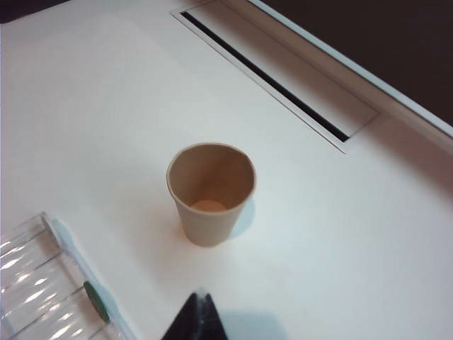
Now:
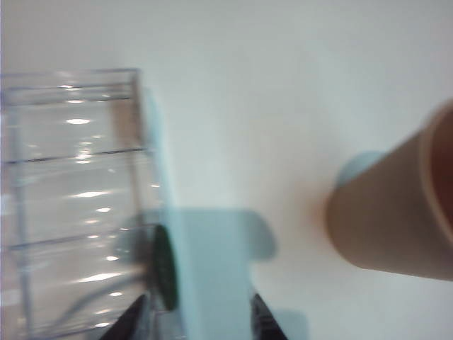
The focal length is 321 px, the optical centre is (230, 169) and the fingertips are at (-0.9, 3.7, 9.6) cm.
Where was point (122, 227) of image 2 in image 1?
[66, 298]
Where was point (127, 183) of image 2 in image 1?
[61, 273]
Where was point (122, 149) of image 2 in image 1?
[52, 257]
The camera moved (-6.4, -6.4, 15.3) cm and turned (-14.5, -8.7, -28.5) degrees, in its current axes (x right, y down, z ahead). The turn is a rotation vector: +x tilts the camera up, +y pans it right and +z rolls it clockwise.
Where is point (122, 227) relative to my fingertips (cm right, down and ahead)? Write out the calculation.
Same point in image 1: (66, 298)
Lens distortion: small
Without the rotation = (66, 298) rotated by (14.5, 8.7, 28.5) degrees = (108, 137)
Shift in y = 137 - 227 = -90 px
Pixels from centre = 137 - 169 = -32 px
Depth = (focal length · move down - pixels from centre · move ahead) / shift = (321 · (-6.4) - (-32) · 15.3) / (-90) = (-2054.4 - (-489.6)) / (-90) = -1564.8 / (-90) = 17.4 cm
Right of the camera = (x - centre x) · depth / focal length = (122 - 230) · 17.4 / 321 = -5.9 cm
Down from the camera = (y - centre y) · depth / focal length = (227 - 169) · 17.4 / 321 = 3.1 cm
From the fingertips = (right, down, depth) - fingertips = (-5.9, 3.1, 17.4) - (-0.9, 3.7, 9.6) = (-5.0, -0.6, 7.8) cm
Is that point where the fingertips would close? no
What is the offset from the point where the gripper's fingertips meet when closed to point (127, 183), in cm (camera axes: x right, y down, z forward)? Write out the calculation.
Same point in image 1: (61, 273)
Lens distortion: small
Without the rotation = (61, 273) rotated by (14.5, 8.7, 28.5) degrees = (113, 115)
Shift in y = 115 - 183 = -68 px
Pixels from centre = 115 - 169 = -54 px
Depth = (focal length · move down - pixels from centre · move ahead) / shift = (321 · (-6.4) - (-54) · 15.3) / (-68) = (-2054.4 - (-826.2)) / (-68) = -1228.2 / (-68) = 18.1 cm
Right of the camera = (x - centre x) · depth / focal length = (127 - 230) · 18.1 / 321 = -5.8 cm
Down from the camera = (y - centre y) · depth / focal length = (183 - 169) · 18.1 / 321 = 0.8 cm
From the fingertips = (right, down, depth) - fingertips = (-5.8, 0.8, 18.1) - (-0.9, 3.7, 9.6) = (-4.9, -2.9, 8.5) cm
Is that point where the fingertips would close? no
